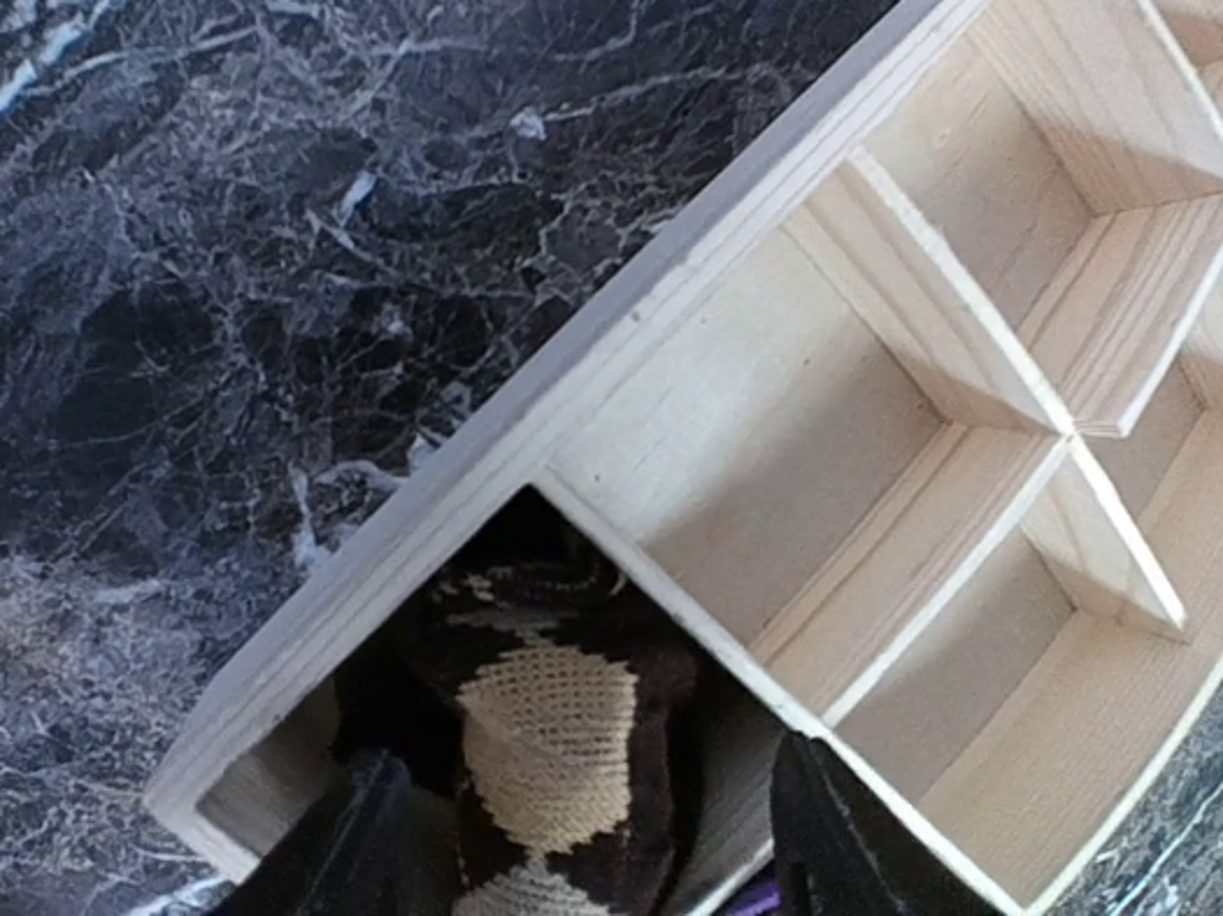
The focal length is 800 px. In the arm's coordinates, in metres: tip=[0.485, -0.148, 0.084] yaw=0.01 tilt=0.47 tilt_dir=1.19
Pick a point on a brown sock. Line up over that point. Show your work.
Brown sock: pixel (552, 742)
Spot straight below the gripper: (567, 719)
Gap right in the image ≈ -0.003 m
Gap up in the image ≈ -0.004 m
Image right, in the arm's axes = (cos(yaw), sin(yaw)) = (cos(0.01), sin(0.01)) = (1.000, 0.010)
Image up, in the arm's axes = (-sin(yaw), cos(yaw)) = (-0.010, 1.000)
Move = gap right × image right + gap up × image up = -0.003 × (1.000, 0.010) + (-0.004) × (-0.010, 1.000) = (-0.003, -0.004) m
Goal = tip + move = (0.485, -0.148) + (-0.003, -0.004) = (0.482, -0.152) m
Length of the move = √((-0.003)² + (-0.004)²) = 0.005 m
Lined up before moving (within 0.02 m)? 0.005 < 0.02, so yes
